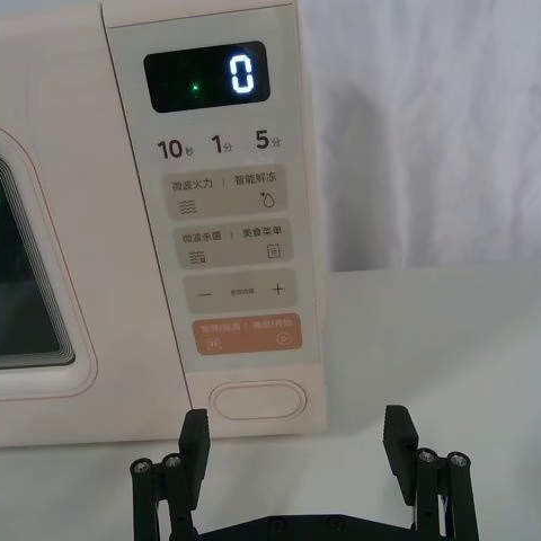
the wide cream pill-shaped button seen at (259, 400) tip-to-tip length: 5.7 cm.
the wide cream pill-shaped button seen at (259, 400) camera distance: 26.4 cm.
